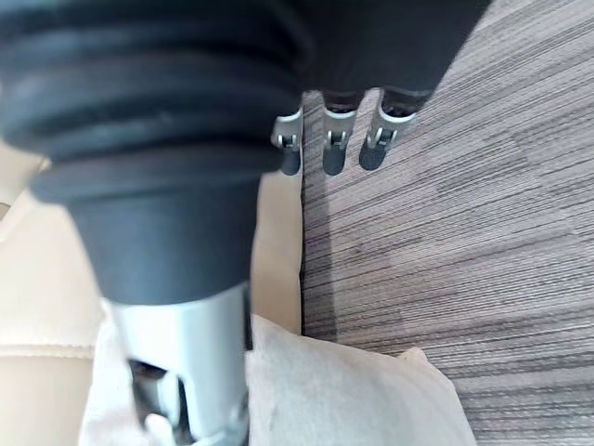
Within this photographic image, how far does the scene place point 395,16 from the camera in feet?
0.21

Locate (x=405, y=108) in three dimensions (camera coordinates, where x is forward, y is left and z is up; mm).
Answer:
(122, -51, 55)

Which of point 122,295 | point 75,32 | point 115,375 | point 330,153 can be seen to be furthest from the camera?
point 330,153

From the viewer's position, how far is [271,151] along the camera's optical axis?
67 mm

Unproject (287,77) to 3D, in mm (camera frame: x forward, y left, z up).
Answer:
(60, 0, 34)

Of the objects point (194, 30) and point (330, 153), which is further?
point (330, 153)

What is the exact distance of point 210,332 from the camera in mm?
76

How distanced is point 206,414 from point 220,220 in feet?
0.19

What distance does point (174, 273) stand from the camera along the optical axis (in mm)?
67

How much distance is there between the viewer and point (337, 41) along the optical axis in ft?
0.22

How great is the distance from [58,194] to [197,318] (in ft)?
0.14

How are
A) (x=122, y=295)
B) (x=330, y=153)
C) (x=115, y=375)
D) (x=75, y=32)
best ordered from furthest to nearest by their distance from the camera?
1. (x=330, y=153)
2. (x=115, y=375)
3. (x=122, y=295)
4. (x=75, y=32)

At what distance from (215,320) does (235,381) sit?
0.073 ft

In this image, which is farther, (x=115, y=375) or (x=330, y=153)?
(x=330, y=153)

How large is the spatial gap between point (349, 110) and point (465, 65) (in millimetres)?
595

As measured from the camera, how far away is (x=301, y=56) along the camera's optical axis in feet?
0.21

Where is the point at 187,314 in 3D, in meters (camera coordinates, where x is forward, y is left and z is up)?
(0.073, 0.026, -0.021)

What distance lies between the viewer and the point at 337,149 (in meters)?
0.18

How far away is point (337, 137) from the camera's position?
6.51 inches

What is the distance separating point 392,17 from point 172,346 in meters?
0.10

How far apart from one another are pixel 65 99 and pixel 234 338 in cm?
6.8

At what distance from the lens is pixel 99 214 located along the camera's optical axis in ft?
0.21

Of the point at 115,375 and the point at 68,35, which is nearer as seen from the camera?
the point at 68,35
